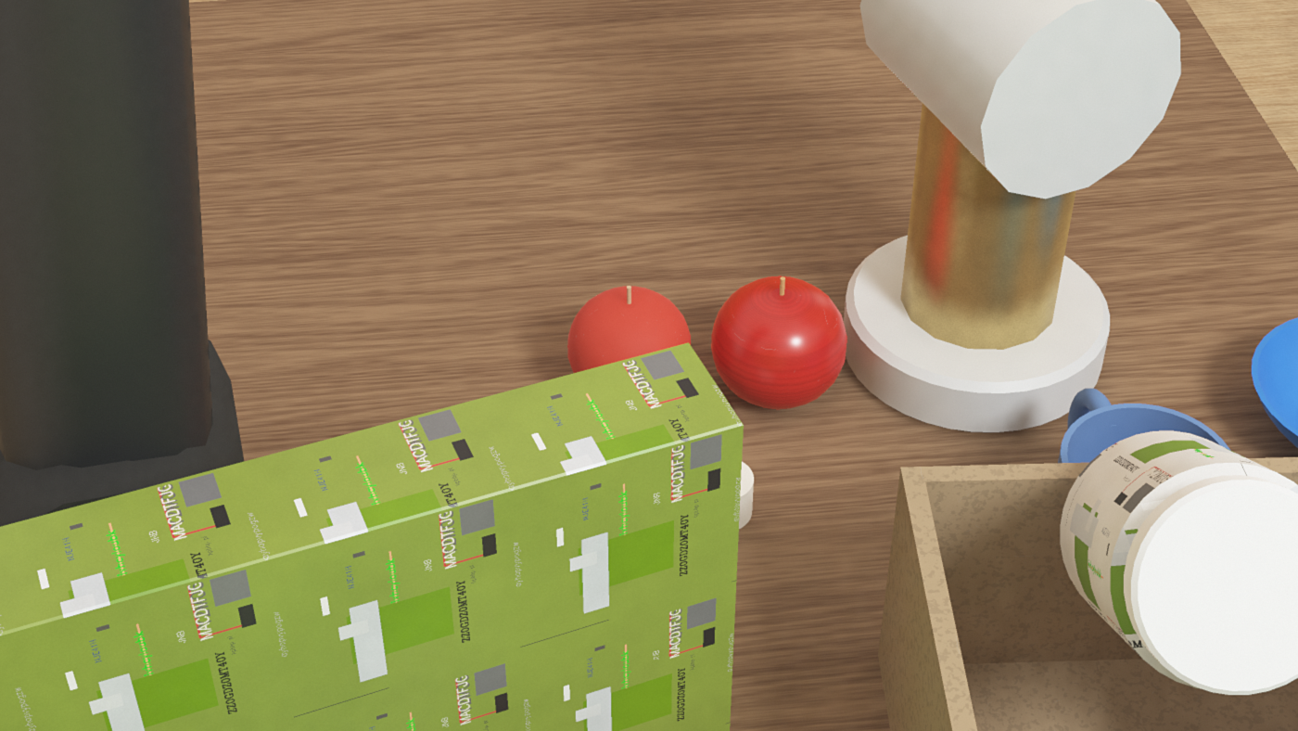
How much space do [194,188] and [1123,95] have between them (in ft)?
1.420

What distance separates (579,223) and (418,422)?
0.446 metres

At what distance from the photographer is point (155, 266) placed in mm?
685

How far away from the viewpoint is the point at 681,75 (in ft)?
4.110

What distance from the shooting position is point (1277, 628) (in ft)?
2.236

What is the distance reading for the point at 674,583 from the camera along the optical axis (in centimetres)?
74.0

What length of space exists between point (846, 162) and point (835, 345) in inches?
9.25

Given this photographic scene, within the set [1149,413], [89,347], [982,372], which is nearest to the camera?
[89,347]

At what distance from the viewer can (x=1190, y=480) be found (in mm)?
694

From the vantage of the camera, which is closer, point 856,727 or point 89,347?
point 89,347

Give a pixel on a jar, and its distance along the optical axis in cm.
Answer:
(1189,559), 68.0 cm

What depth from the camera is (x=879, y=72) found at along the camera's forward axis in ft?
4.119

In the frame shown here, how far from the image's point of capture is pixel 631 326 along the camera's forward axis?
0.969 metres

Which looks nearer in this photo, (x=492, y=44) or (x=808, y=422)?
(x=808, y=422)

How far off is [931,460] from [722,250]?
20.4 cm

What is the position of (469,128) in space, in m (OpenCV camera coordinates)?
(-0.113, -0.150, 1.206)

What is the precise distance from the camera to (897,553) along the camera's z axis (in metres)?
0.815

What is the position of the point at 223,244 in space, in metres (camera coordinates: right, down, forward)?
(-0.248, -0.071, 1.114)
